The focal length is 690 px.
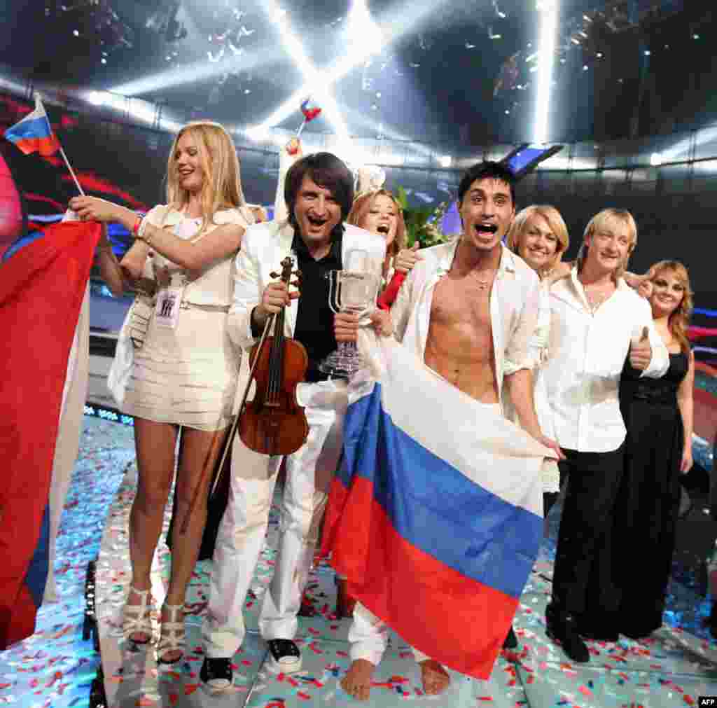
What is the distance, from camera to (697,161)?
8414 millimetres

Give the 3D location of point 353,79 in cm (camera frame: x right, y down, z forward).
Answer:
(-7, -395, 988)

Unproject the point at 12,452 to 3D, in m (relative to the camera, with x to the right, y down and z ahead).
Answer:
(-1.20, 0.34, 2.38)

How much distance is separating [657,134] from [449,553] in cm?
831

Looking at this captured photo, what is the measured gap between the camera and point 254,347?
2.60 meters

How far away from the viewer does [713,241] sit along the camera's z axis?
26.5 feet

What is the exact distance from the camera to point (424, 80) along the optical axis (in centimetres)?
1011

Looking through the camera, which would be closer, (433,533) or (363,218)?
(433,533)

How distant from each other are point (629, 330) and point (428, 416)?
55.7 inches

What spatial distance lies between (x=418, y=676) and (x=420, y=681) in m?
0.03

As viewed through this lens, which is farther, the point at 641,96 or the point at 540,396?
the point at 641,96

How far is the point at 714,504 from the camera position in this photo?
4082 millimetres

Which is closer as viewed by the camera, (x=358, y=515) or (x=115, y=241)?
(x=358, y=515)

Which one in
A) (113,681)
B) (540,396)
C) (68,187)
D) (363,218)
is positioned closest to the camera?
(113,681)

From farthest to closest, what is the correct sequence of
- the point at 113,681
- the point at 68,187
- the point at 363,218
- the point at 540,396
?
the point at 68,187 → the point at 363,218 → the point at 540,396 → the point at 113,681

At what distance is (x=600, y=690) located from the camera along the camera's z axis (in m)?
2.96

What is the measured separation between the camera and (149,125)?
984 centimetres

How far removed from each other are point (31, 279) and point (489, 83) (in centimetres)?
916

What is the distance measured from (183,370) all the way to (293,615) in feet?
3.60

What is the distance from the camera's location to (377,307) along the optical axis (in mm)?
3008

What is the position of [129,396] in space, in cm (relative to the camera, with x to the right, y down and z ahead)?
(-95, 18, 286)

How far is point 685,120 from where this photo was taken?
873 centimetres

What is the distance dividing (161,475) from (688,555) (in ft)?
14.8
